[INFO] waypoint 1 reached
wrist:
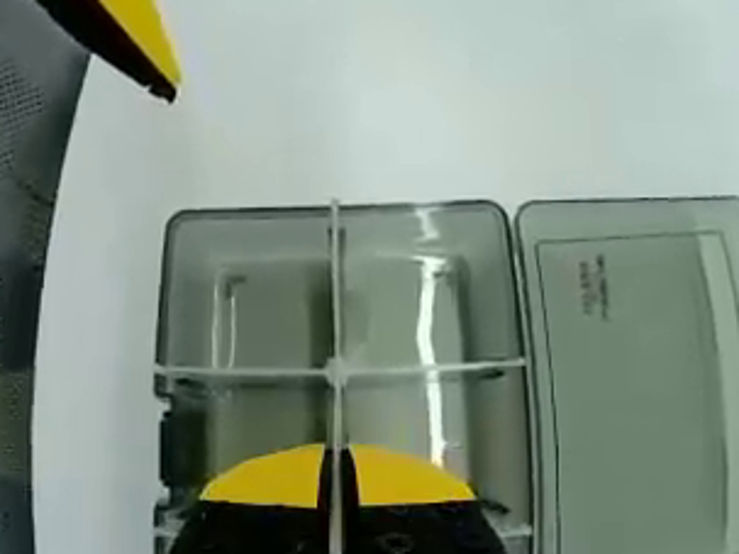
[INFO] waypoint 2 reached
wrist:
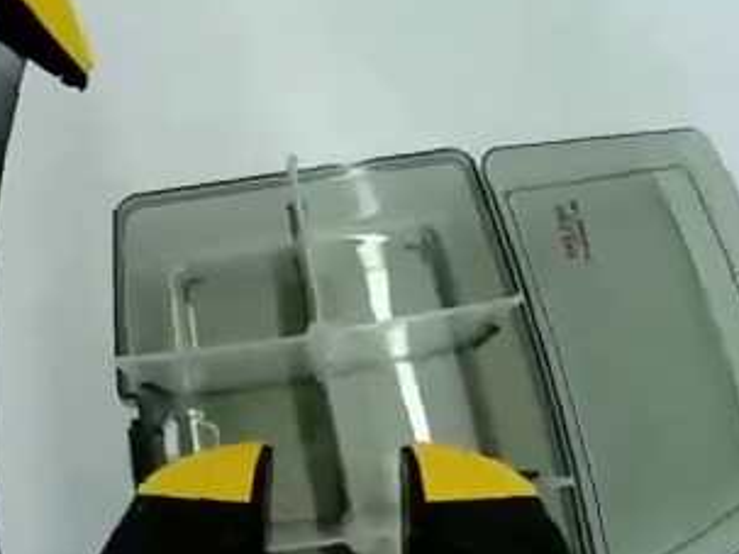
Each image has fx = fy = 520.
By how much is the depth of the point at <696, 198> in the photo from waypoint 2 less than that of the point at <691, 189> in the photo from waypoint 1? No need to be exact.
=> 39 mm
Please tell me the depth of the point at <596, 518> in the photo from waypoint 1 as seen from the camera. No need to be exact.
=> 165 mm
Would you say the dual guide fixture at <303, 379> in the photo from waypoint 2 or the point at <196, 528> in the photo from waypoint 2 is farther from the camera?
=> The dual guide fixture at <303, 379> in the photo from waypoint 2
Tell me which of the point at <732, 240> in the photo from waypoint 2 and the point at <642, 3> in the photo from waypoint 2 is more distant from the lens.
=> The point at <642, 3> in the photo from waypoint 2
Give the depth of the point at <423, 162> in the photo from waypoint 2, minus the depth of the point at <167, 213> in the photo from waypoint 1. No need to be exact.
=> -53 mm
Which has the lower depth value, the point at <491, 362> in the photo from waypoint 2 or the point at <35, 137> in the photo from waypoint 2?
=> The point at <491, 362> in the photo from waypoint 2
